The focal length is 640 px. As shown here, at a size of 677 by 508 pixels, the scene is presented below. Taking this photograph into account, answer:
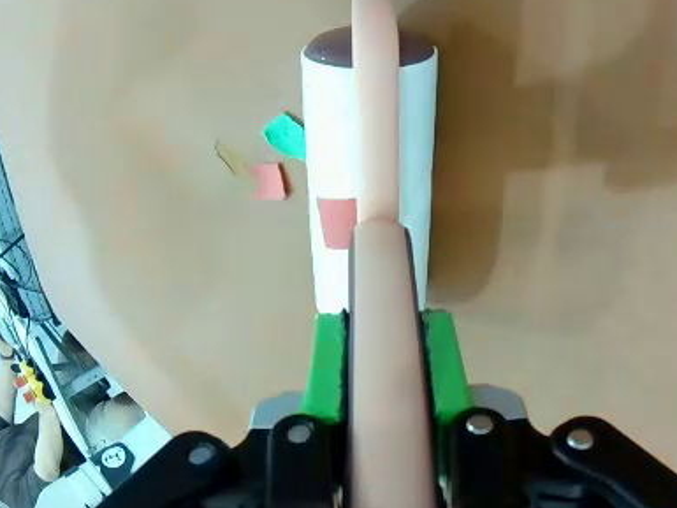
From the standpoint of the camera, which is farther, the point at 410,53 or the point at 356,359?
the point at 410,53

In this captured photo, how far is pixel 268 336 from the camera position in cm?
38.8

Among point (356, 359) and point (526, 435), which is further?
point (356, 359)

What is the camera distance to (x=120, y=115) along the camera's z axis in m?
0.42

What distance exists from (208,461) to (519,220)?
5.75 inches

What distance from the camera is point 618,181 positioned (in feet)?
0.59

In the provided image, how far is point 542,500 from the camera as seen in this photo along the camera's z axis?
10.4cm

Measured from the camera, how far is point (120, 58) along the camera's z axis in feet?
1.28

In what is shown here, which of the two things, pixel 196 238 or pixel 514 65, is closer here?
pixel 514 65

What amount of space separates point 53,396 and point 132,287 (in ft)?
5.21

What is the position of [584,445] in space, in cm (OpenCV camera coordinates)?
(4.2, 3.4, 10.2)

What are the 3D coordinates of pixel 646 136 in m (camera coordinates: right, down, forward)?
(0.089, -0.033, 0.167)

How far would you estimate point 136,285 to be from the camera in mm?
532

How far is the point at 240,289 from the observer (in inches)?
15.33

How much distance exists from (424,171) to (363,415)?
0.11 meters

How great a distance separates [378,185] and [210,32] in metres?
0.17

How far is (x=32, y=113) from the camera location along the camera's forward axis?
583 mm
